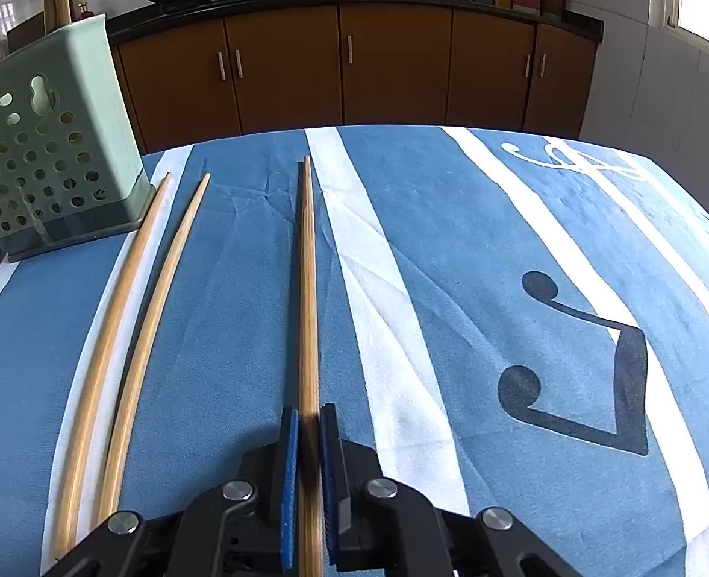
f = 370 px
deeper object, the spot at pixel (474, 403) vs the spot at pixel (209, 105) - the spot at pixel (209, 105)
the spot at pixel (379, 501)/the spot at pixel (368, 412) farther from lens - the spot at pixel (368, 412)
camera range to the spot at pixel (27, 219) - 0.182 m
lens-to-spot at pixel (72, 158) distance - 0.167 m
